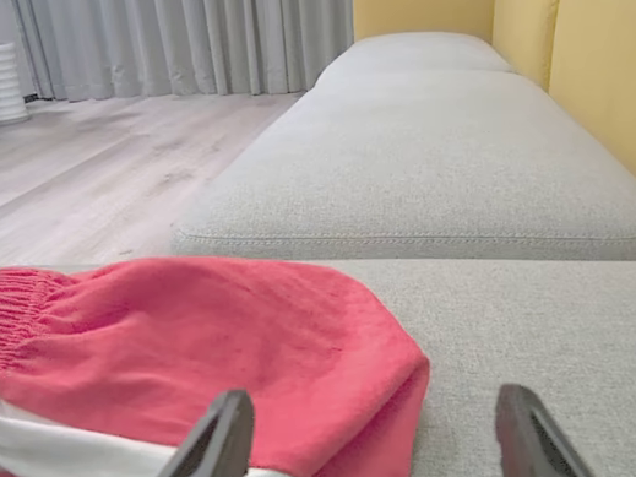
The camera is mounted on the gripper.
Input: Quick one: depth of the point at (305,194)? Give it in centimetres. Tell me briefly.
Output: 69.2 centimetres or so.
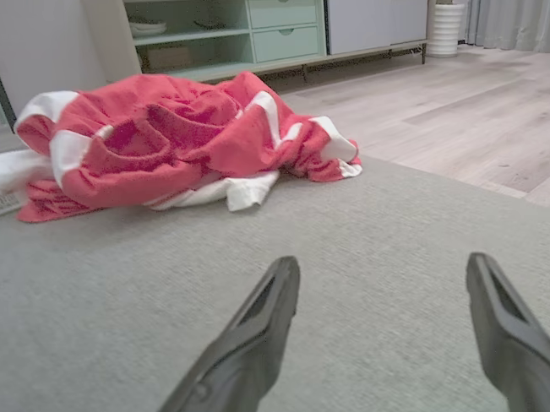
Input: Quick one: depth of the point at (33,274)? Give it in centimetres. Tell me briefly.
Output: 31.1 centimetres or so.
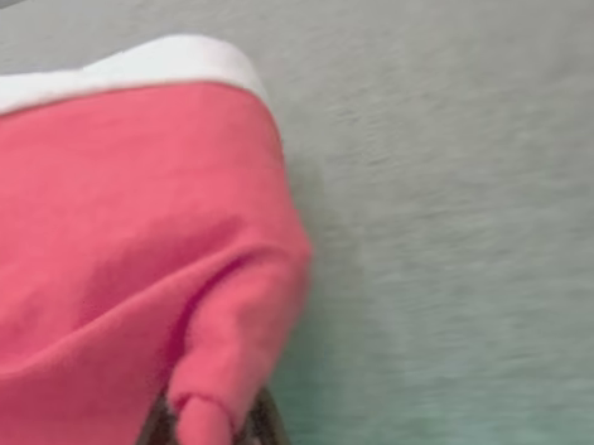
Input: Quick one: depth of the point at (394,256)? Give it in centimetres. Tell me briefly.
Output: 15.1 centimetres or so.
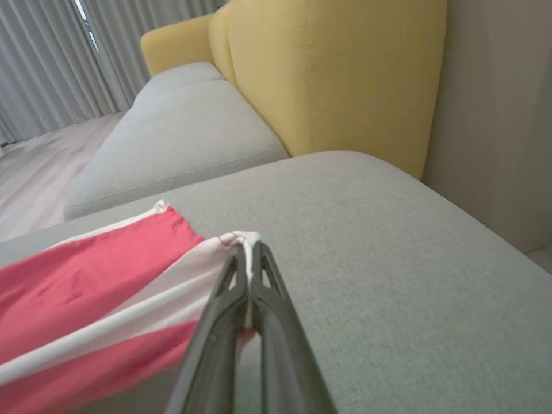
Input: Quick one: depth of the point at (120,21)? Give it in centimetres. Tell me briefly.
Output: 295.9 centimetres or so.
